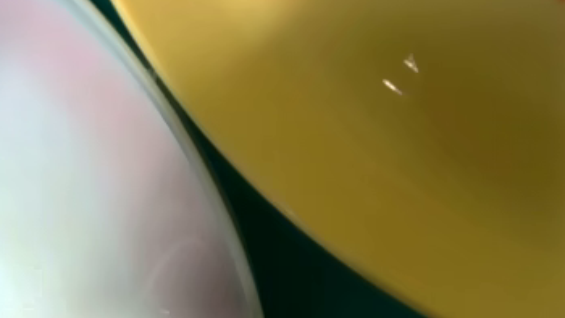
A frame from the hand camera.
> ok so the point at (x=26, y=92) and the point at (x=560, y=49), which one is further away from the camera in this shot
Reply in plain English.
The point at (x=26, y=92) is the farther one.
> What's the range from the camera to the point at (x=126, y=76)? Answer in centimetres. Reply in plain English.
Estimated at 9.4 centimeters.
> Looking at this photo, what's the depth of the point at (x=217, y=181)? Answer in centimetres. Reply in plain English.
Depth: 9.4 centimeters.
> Calculate the distance from the point at (x=473, y=175) to the point at (x=475, y=7). Answer in centimetres. Reply in plain English.
Roughly 2.6 centimeters.
